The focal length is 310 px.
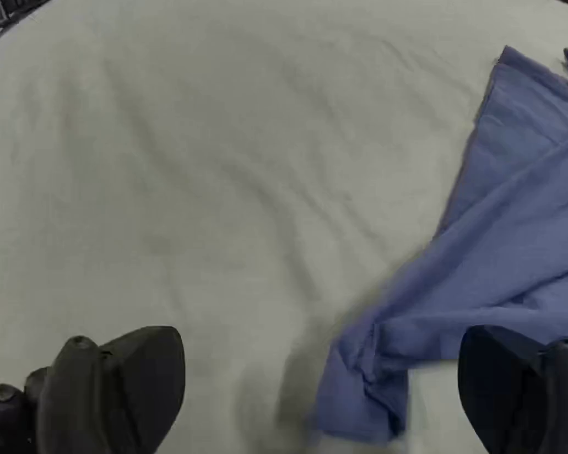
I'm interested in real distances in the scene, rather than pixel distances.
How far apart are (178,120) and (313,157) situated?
10.6cm

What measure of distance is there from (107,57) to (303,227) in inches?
11.69

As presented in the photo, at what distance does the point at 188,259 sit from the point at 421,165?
15.5cm

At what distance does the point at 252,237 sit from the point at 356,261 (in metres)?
0.057

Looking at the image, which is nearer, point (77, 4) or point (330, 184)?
point (330, 184)

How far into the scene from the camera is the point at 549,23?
1.319 feet

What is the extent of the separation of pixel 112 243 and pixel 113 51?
0.252 m

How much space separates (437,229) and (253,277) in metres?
0.106

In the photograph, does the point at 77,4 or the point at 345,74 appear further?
the point at 77,4

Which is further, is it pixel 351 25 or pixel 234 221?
pixel 351 25

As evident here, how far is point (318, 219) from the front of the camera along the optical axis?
17.3 centimetres

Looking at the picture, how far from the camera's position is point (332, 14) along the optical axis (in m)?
0.320

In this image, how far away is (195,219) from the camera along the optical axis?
0.175 m

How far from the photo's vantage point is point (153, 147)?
204mm

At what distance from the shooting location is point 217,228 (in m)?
0.172

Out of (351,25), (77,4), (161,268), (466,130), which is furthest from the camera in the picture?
(77,4)

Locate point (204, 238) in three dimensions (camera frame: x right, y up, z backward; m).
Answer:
(-0.043, -0.007, -0.169)

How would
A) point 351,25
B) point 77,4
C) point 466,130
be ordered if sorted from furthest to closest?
point 77,4 > point 351,25 > point 466,130

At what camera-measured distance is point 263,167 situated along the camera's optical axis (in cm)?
19.2

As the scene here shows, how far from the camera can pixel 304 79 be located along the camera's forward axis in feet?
0.792

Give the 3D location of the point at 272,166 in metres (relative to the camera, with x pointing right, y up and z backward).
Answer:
(-0.007, 0.037, -0.192)

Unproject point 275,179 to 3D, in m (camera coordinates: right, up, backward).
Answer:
(-0.005, 0.028, -0.187)

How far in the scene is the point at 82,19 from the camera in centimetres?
36.0
